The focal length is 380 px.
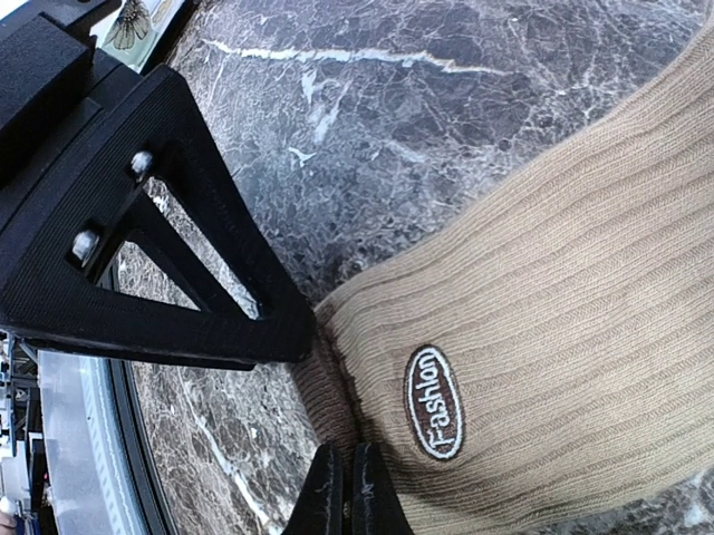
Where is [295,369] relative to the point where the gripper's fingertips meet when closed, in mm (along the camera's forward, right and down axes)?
(19, -16, -21)

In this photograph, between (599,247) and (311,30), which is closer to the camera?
(599,247)

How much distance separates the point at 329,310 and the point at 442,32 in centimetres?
9.9

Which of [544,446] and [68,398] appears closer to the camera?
[544,446]

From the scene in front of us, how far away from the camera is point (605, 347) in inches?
2.41

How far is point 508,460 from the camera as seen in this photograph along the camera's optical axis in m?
0.068

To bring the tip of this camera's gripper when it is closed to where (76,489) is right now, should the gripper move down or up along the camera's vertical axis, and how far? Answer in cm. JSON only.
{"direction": "down", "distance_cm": 19.1}

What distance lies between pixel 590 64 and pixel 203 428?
7.64 inches

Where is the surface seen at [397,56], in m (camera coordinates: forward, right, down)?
(0.120, 0.018, -0.075)

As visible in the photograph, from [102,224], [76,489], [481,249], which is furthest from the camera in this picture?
[76,489]

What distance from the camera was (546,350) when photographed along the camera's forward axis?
6.9 cm

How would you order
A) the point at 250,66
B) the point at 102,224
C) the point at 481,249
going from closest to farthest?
the point at 102,224 → the point at 481,249 → the point at 250,66

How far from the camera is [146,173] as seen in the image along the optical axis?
0.074m

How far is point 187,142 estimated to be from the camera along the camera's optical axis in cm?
7.9

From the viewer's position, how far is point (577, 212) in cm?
6.9

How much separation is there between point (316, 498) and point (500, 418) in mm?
41

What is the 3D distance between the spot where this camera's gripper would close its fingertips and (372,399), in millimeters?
19

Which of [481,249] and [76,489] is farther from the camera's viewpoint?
[76,489]

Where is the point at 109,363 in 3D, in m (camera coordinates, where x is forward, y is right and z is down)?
(0.254, -0.186, 0.075)

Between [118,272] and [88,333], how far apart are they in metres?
0.252

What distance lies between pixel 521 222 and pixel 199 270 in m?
0.099

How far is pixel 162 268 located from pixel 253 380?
0.053m

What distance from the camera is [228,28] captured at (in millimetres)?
236

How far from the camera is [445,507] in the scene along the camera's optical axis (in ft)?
0.250

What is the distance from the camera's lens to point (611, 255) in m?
0.063

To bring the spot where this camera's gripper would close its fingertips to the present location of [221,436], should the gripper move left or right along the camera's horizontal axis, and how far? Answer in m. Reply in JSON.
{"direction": "left", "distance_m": 0.052}

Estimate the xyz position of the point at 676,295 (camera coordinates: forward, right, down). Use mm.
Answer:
(54, 63, 5)
